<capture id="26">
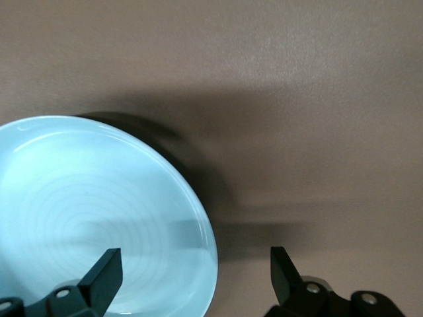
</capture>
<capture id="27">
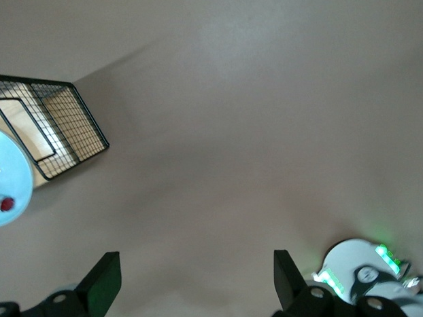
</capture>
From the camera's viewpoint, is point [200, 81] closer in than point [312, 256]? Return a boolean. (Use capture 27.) true
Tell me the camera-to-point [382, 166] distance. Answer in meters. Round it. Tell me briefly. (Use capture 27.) It's 0.63 metres away.
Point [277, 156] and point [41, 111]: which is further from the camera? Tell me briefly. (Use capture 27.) It's point [277, 156].
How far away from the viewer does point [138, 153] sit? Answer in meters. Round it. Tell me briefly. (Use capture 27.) It's roughly 0.61 metres from the lens.
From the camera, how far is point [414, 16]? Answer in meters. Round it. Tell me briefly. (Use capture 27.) Looks like 0.54 metres.
